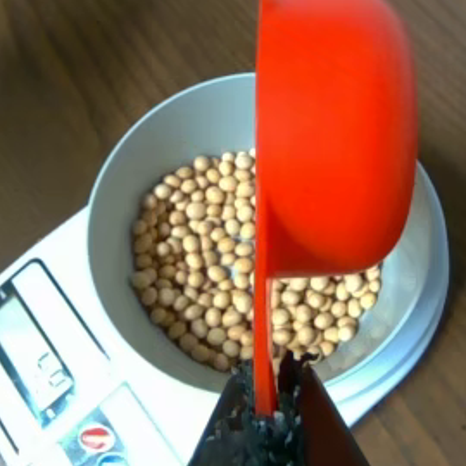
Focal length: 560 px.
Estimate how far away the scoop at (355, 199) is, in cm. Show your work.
True span ≈ 2.9 cm
Endpoints: (256, 199), (410, 200)
Span in pixels = sqrt((410 - 256)^2 + (200 - 199)^2) = 154 px
Depth = focal length * true span / span in pixels = 560 * 2.9 / 154 = 10.5 cm
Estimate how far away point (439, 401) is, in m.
0.25
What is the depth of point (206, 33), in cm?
33.1
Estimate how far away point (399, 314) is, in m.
0.18
